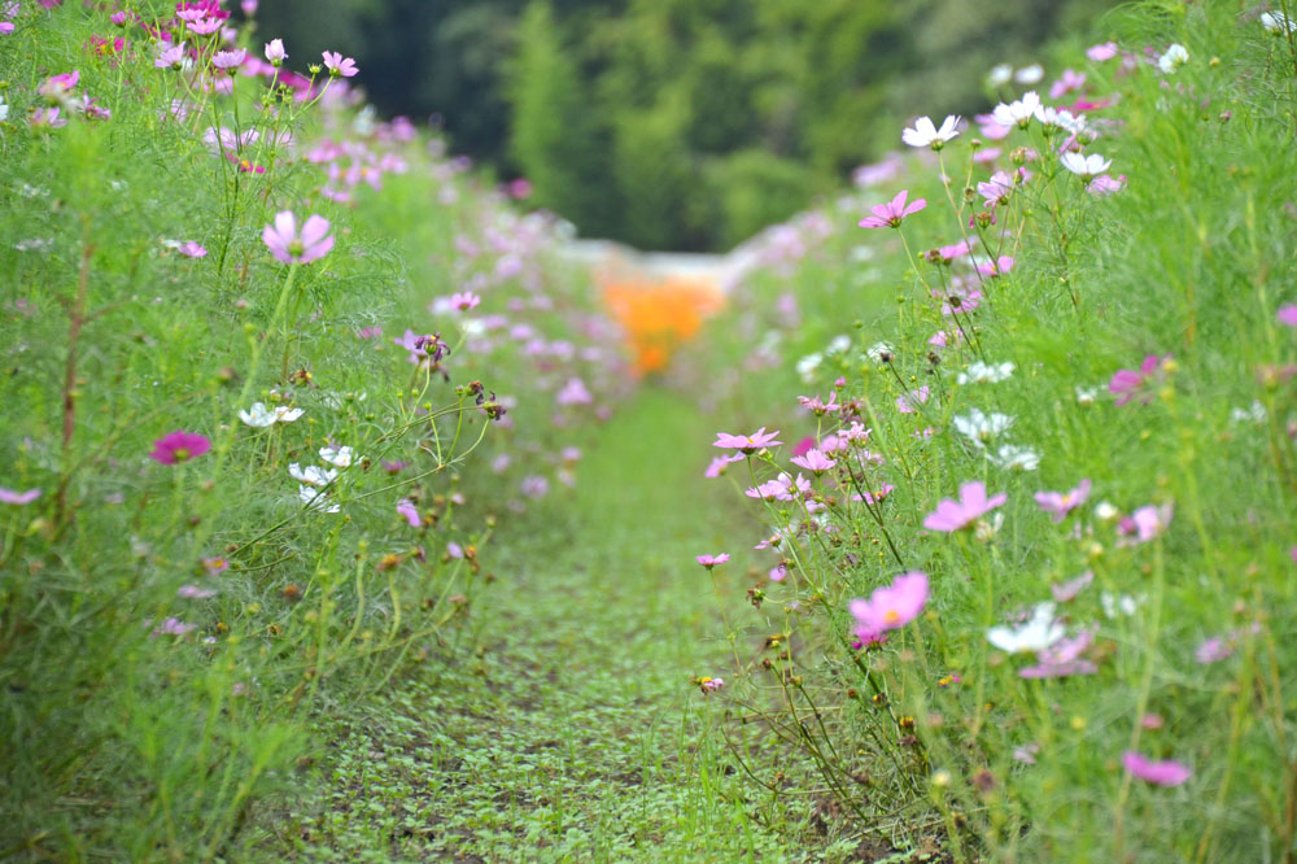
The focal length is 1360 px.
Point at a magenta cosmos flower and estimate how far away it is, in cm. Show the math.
Pixel: (963, 507)
Edges: (924, 526), (1001, 492)
Span in the image = sqrt((1001 - 924)^2 + (526 - 492)^2) = 84 px
Actual span: about 6.5 cm
Depth = focal length * actual span / span in the image = 1360 * 6.5 / 84 = 105.2 cm
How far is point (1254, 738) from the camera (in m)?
0.96
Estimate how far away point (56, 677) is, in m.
1.06
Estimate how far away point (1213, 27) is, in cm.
134.6
